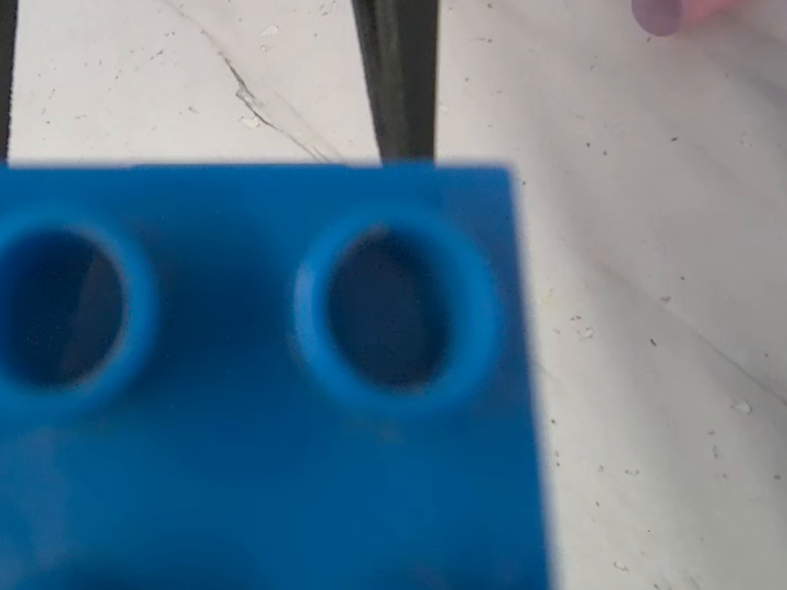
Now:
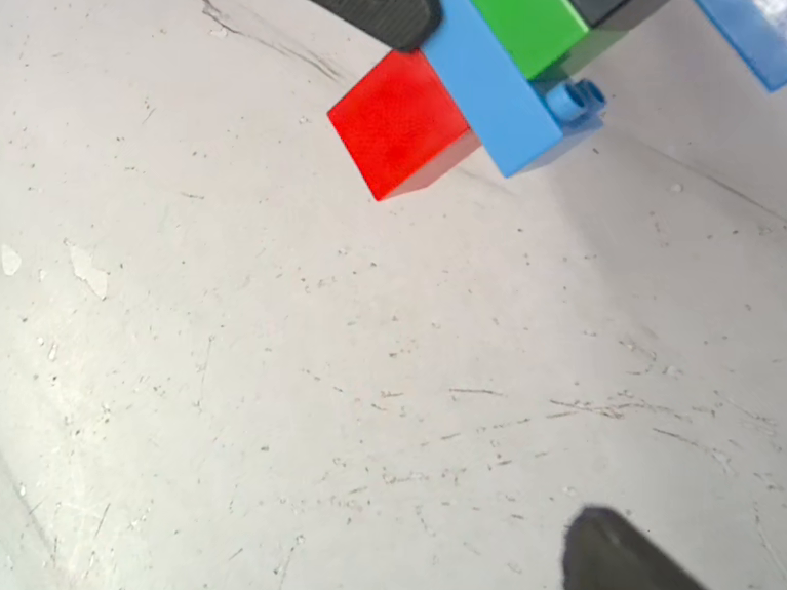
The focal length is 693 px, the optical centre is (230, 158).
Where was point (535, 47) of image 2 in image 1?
moved
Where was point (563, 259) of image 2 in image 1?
[600, 467]
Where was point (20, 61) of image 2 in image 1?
[42, 117]
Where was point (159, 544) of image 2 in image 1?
out of view
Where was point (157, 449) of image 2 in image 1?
out of view
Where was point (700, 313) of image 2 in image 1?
[754, 571]
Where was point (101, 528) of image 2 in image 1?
out of view
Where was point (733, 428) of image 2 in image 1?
out of view
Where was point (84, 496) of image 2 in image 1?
out of view
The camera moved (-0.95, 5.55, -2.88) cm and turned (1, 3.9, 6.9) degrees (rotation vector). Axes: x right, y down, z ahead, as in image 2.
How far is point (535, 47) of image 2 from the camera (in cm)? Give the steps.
In image 1: it moved, so can't triangulate
Depth by eye ≈ 18.0 cm
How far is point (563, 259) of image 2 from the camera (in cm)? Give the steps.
In image 1: (600, 467)
Lens distortion: small, but non-square pixels can throw off triangulation
Depth by eye ≈ 29.3 cm
